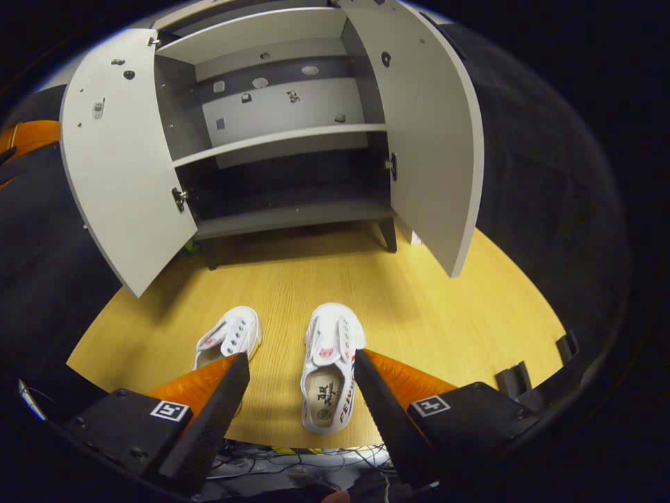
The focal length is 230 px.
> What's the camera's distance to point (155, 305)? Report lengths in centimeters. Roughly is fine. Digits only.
41
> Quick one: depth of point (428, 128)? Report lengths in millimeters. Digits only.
237
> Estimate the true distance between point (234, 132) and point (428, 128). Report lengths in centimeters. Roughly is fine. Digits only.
59
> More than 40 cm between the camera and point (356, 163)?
yes
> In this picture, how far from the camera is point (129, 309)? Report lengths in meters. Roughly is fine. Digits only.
0.39
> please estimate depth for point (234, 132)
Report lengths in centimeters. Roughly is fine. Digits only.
56
